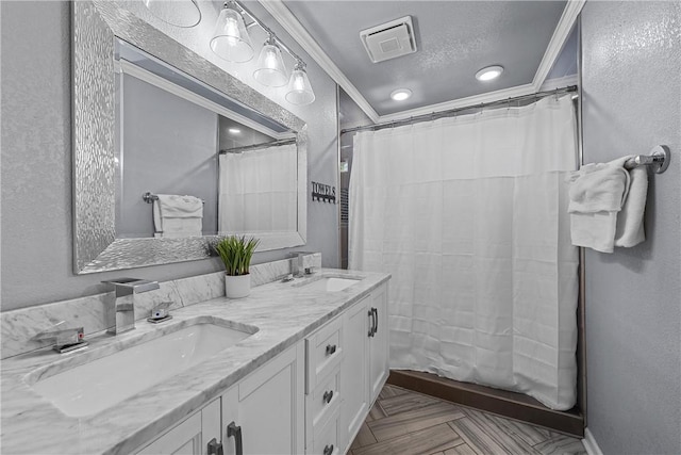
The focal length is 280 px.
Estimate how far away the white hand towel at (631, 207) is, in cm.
97.6
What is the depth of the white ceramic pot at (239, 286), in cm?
114.2
